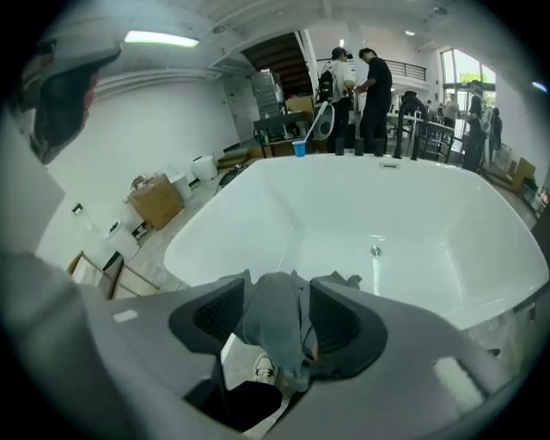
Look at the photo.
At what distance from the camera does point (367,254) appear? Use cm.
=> 63.1 centimetres
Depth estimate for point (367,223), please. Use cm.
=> 66.8 centimetres
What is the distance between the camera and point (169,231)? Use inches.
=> 58.7 inches
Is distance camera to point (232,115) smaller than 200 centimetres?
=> No
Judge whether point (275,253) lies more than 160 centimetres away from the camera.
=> No
